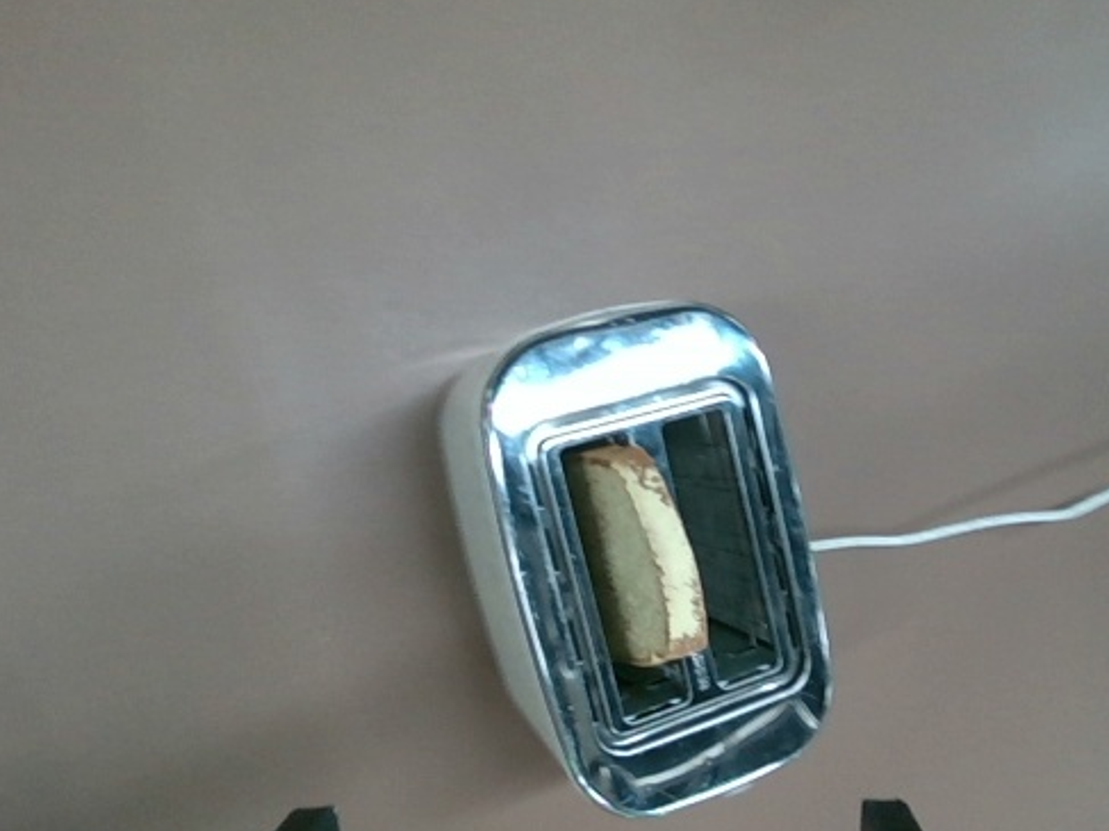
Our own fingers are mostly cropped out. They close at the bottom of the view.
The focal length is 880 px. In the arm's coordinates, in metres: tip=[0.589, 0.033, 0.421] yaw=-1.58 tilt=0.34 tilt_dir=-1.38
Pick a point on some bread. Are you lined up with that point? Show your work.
Bread: at (634, 533)
Spot straight below the gripper: (417, 562)
Error right in the picture ≈ 0.079 m
Error up in the picture ≈ 0.032 m
Picture right, in the arm's axes = (cos(yaw), sin(yaw)) = (cos(-1.58), sin(-1.58)) = (-0.009, -1.000)
Picture up, in the arm's axes = (-sin(yaw), cos(yaw)) = (1.000, -0.009)
Move = error right × picture right + error up × picture up = 0.079 × (-0.009, -1.000) + 0.032 × (1.000, -0.009) = (0.031, -0.079) m
Goal = tip + move = (0.589, 0.033) + (0.031, -0.079) = (0.620, -0.046) m
Length of the move = √(0.031² + (-0.079)²) = 0.085 m
Lined up (within 0.02 m)? 0.085 ≥ 0.02, so no
